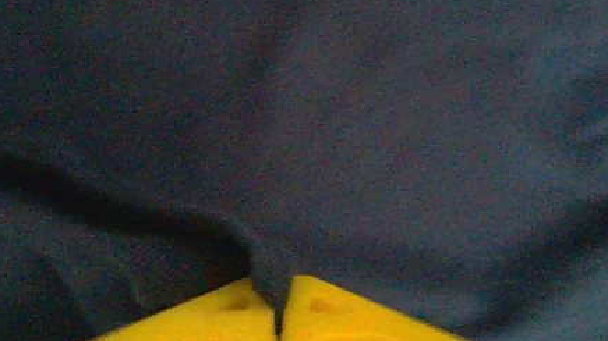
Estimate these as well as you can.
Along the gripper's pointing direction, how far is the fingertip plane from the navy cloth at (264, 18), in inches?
3.3
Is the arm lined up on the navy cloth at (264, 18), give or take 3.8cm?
Yes.
